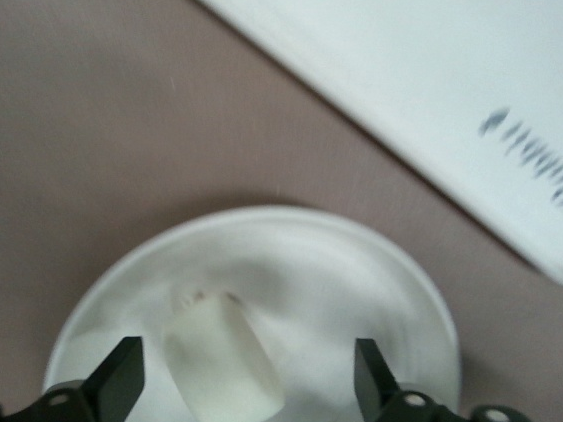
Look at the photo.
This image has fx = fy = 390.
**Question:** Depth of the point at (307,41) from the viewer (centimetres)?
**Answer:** 17.1 cm

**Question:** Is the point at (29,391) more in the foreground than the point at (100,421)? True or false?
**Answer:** False

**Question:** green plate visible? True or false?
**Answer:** False

